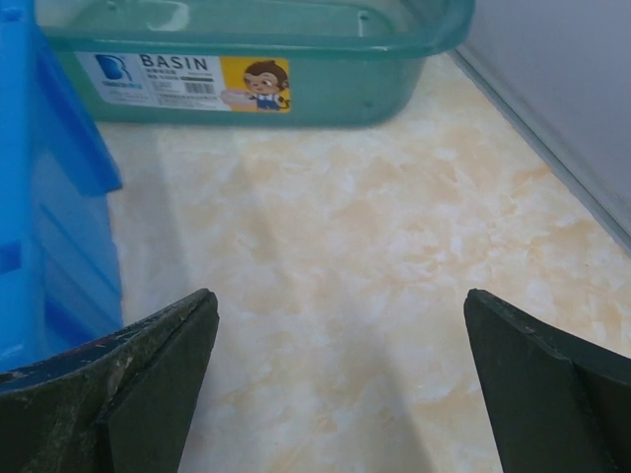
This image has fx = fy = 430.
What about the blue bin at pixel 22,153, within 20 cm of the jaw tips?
Yes.
